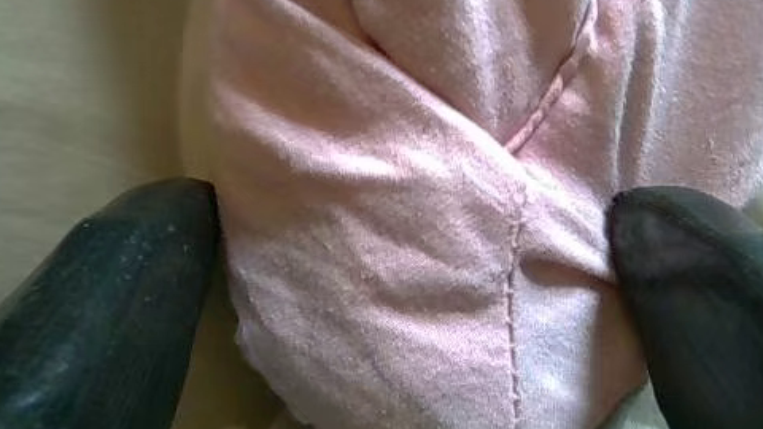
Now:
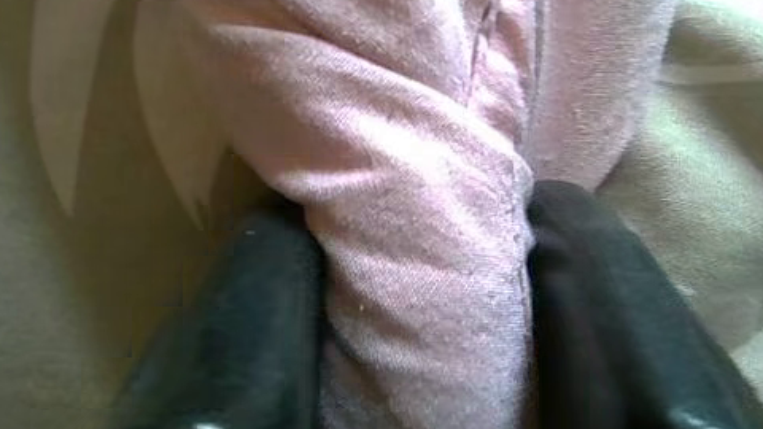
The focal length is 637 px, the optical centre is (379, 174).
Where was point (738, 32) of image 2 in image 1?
out of view
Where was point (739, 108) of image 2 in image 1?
out of view
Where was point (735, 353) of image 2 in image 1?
out of view
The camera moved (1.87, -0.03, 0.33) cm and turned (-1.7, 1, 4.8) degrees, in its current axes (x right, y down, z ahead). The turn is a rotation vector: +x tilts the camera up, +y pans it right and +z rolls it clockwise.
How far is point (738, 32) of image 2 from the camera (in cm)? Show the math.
Match in image 1: out of view, so can't triangulate
Depth ~ 9.5 cm
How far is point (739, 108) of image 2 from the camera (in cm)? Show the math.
Match in image 1: out of view, so can't triangulate
Depth ~ 9.5 cm
